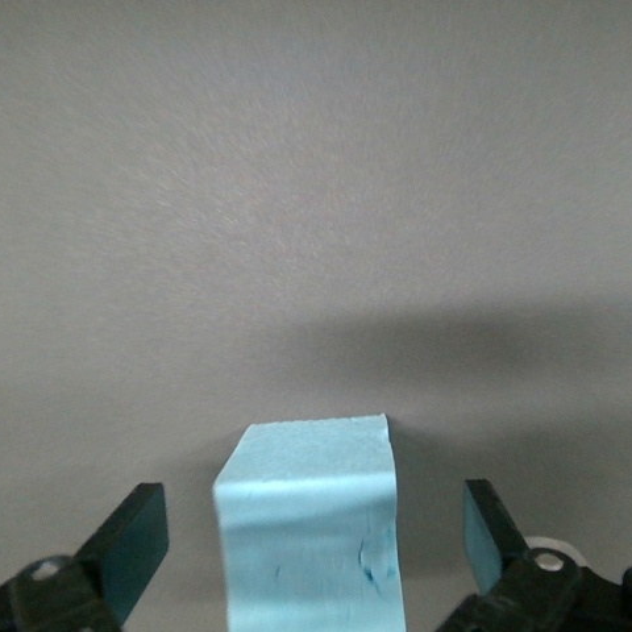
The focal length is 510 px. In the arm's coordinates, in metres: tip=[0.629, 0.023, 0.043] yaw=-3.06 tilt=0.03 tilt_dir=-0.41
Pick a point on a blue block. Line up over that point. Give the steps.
Blue block: pixel (306, 490)
Where the gripper would land: (317, 514)
Error right in the picture ~ -0.002 m
Error up in the picture ~ 0.012 m
Picture right, in the arm's axes = (cos(yaw), sin(yaw)) = (cos(-3.06), sin(-3.06)) = (-0.997, -0.082)
Picture up, in the arm's axes = (-sin(yaw), cos(yaw)) = (0.082, -0.997)
Move = error right * picture right + error up * picture up = -0.002 * (-0.997, -0.082) + 0.012 * (0.082, -0.997) = (0.003, -0.012) m
Target = tip + move = (0.629, 0.023) + (0.003, -0.012) = (0.632, 0.011) m
Length of the move = sqrt(0.003**2 + (-0.012)**2) = 0.012 m
Lined up before the move (within 0.02 m)? 0.012 < 0.02, so yes
